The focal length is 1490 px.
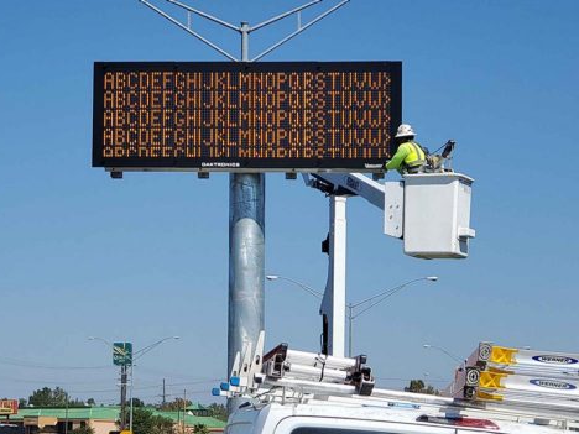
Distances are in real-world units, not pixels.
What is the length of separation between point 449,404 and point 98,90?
12.9 m

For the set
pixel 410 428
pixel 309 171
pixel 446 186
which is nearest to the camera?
pixel 410 428

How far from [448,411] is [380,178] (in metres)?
13.7

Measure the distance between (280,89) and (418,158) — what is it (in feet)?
16.8

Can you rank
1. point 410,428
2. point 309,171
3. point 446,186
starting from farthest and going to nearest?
point 309,171 > point 446,186 > point 410,428

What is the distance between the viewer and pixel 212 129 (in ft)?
62.0

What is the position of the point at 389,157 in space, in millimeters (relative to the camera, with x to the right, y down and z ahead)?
(1251, -746, 18713)

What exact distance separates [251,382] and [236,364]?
411 millimetres

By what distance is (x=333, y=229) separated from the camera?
26.3m

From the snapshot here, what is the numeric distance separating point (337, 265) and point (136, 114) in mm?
7820

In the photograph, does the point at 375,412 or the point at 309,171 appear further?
the point at 309,171

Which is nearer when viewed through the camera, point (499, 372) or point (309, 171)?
point (499, 372)

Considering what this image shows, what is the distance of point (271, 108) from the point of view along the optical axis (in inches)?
739

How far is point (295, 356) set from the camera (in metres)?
7.00

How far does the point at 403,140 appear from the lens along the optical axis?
14.5 metres

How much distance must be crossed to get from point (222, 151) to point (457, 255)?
576 centimetres

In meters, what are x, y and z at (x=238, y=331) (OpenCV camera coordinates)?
(-0.68, 1.53, 19.75)

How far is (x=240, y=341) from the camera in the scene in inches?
780

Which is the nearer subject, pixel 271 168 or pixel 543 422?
pixel 543 422

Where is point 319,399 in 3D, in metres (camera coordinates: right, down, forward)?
(0.13, 0.78, 6.37)

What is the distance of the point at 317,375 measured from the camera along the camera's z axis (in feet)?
23.0

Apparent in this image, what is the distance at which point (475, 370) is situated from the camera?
6496 millimetres

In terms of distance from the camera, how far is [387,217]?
1402 centimetres
